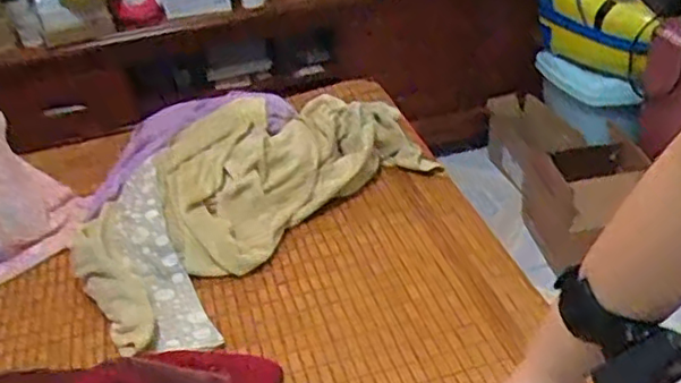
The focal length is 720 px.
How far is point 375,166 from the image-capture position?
3.746ft

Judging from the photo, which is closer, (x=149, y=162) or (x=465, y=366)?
(x=465, y=366)

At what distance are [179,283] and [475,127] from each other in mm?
1503

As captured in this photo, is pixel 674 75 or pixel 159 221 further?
pixel 674 75

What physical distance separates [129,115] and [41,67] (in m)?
0.286

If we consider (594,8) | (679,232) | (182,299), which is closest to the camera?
(679,232)

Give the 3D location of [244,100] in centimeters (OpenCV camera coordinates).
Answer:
(-16.3, -15.4, 122.2)

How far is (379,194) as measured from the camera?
1.105 metres

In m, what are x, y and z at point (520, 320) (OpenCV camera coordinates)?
(0.210, 0.150, 0.843)

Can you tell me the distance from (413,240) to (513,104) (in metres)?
1.076

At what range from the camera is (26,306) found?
3.231 feet

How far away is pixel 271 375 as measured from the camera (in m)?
0.806

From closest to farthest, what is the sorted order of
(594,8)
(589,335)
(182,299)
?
(589,335)
(182,299)
(594,8)

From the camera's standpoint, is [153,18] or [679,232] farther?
[153,18]

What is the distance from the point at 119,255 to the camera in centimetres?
99.9

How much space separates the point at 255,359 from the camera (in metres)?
0.820

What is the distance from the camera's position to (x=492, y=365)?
31.41 inches

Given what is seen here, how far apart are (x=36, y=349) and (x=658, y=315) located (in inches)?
30.11

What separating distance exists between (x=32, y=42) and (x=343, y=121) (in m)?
0.936

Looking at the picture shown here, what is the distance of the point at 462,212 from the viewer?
1.081 m

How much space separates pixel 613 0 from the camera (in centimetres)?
166.8

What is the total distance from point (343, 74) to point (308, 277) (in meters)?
1.072

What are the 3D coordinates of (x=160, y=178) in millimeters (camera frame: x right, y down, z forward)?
(-272, -20, 1094)
